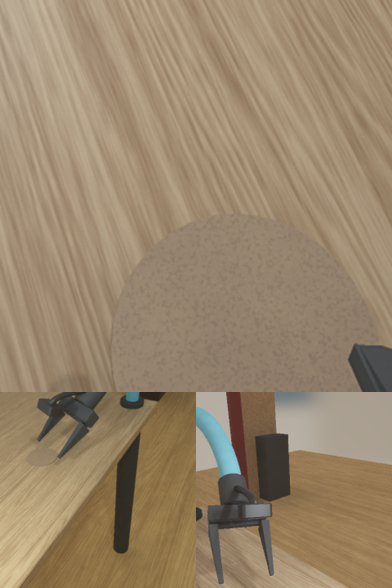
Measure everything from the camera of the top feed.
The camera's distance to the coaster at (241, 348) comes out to 16 cm.
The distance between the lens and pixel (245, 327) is 16 cm.
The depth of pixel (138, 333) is 15 cm.
